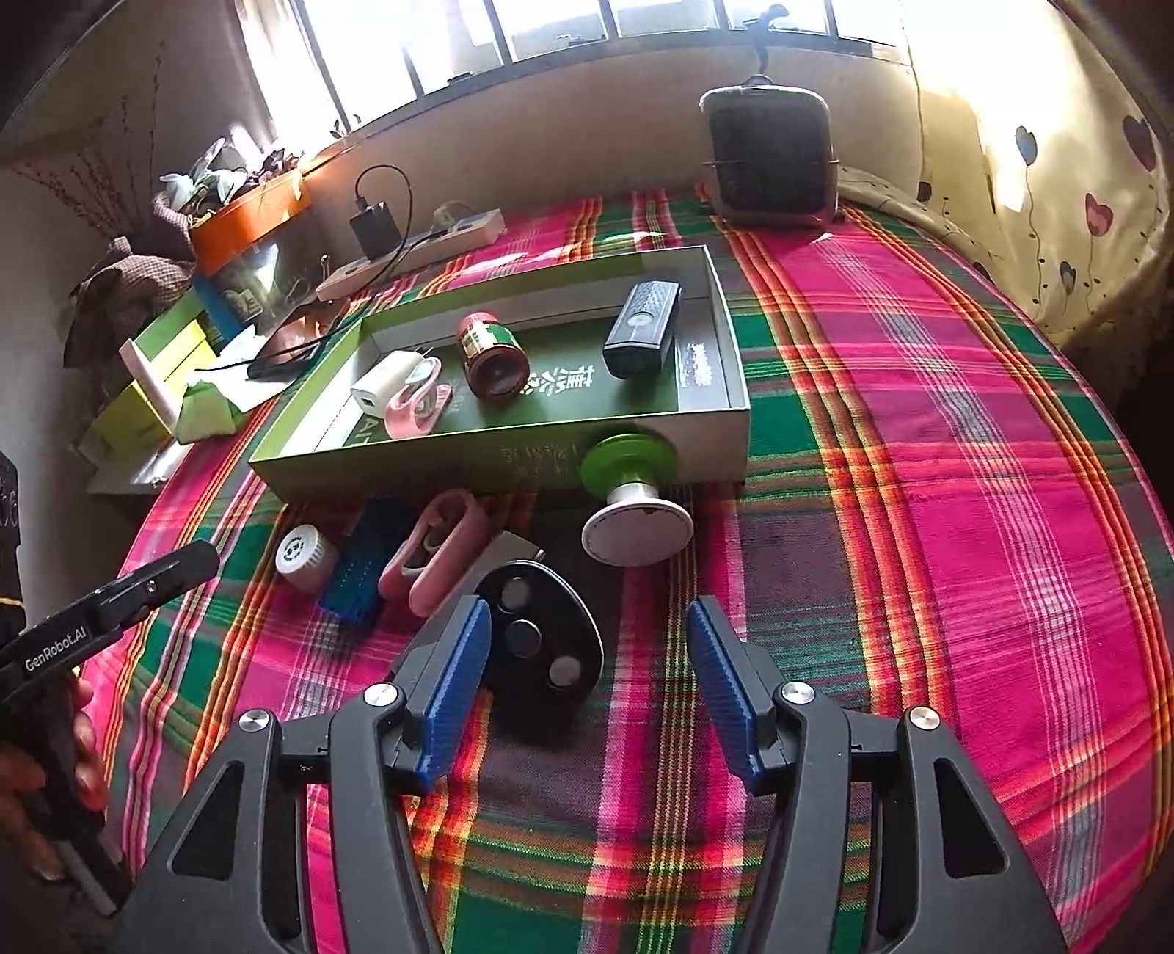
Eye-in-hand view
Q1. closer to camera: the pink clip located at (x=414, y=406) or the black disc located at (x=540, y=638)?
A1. black disc

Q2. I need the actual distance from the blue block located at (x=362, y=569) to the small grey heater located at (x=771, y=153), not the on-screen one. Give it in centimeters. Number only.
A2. 40.3

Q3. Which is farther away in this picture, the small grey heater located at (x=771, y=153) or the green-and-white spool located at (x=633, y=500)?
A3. small grey heater

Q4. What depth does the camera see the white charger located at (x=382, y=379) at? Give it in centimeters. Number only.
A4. 23.3

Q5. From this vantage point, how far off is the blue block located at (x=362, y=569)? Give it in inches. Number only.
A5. 6.2

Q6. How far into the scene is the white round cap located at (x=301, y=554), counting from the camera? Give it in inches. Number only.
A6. 6.5

